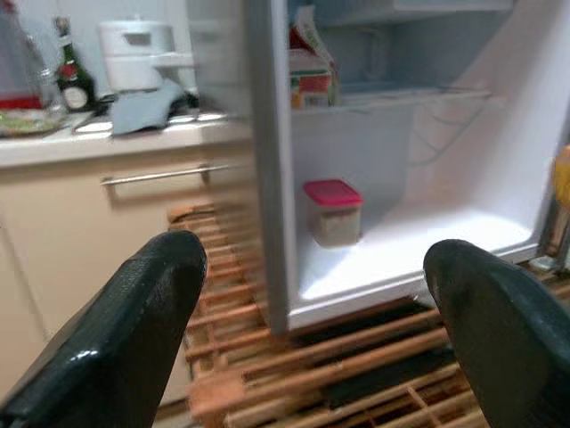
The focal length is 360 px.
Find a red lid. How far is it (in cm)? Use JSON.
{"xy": [333, 192], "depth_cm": 50.1}
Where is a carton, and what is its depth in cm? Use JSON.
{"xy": [309, 72], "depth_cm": 42.1}
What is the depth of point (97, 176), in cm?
69.0
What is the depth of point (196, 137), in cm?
71.0
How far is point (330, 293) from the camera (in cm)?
41.9
